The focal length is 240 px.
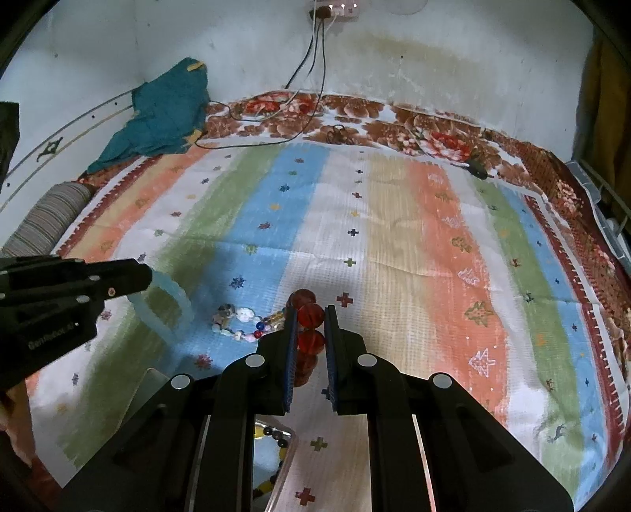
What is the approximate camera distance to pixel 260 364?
73mm

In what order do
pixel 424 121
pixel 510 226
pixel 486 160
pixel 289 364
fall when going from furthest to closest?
pixel 424 121, pixel 486 160, pixel 510 226, pixel 289 364

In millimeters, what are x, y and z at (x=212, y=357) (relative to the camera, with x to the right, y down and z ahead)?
(-113, 111, 236)

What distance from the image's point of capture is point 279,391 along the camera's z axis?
0.07m

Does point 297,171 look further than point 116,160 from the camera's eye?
No

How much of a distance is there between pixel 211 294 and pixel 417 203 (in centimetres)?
38.7

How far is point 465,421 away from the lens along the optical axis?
1.88 inches

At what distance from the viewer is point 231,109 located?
0.77 metres

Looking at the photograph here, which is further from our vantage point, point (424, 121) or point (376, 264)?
point (424, 121)

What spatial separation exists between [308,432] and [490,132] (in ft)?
3.45

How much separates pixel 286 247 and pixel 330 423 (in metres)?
0.24

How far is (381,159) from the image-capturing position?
0.56 meters

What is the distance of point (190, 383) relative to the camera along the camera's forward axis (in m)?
0.06

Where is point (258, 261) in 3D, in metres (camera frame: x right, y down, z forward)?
(-0.079, 0.006, 0.329)

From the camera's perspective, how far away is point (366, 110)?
0.71 meters

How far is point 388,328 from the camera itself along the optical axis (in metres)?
0.26

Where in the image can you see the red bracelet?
(311,315)

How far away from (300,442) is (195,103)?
103.4 cm
